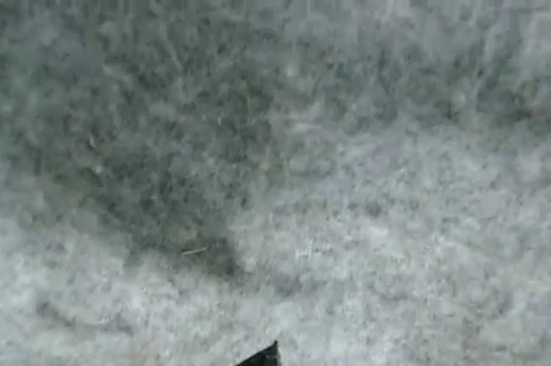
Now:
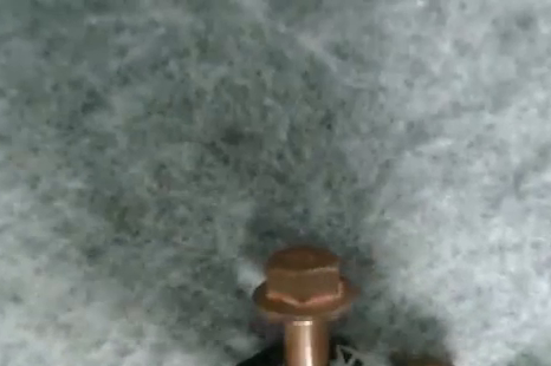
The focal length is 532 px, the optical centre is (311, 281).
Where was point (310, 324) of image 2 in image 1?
moved
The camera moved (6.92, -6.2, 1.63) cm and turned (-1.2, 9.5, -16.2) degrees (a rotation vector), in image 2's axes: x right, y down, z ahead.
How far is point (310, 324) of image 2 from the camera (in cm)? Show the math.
In image 1: it moved, so can't triangulate
Depth by eye ≈ 10.4 cm
